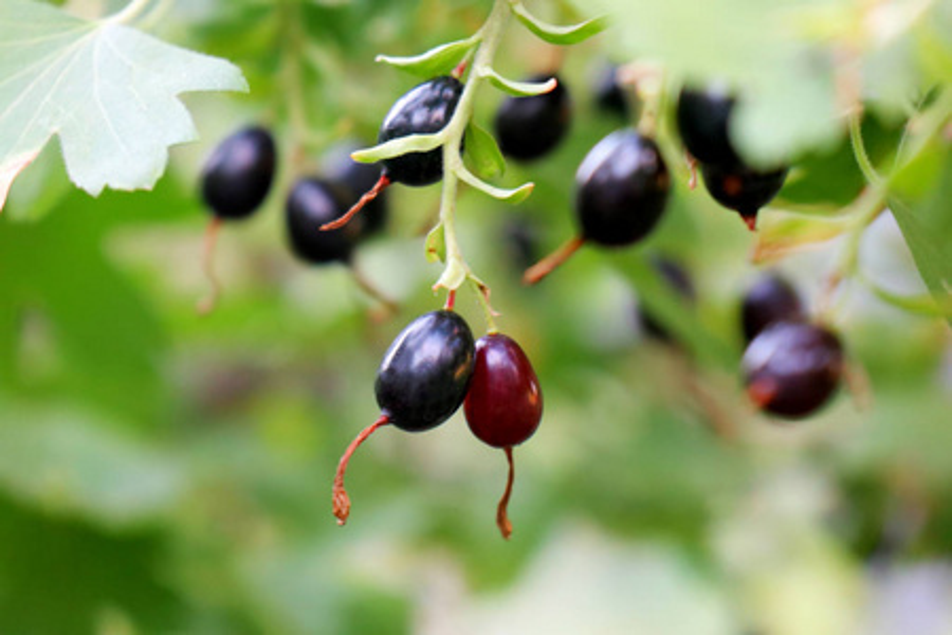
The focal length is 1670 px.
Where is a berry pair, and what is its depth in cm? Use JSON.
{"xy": [451, 384], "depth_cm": 14.0}
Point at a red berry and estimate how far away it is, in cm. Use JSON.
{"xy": [502, 405], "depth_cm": 14.2}
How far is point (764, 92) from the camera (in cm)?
12.2
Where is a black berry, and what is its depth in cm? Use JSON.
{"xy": [417, 384], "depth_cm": 13.9}
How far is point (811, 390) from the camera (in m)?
0.170
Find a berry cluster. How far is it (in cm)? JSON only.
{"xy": [722, 153], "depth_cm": 14.6}
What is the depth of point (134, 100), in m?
0.158
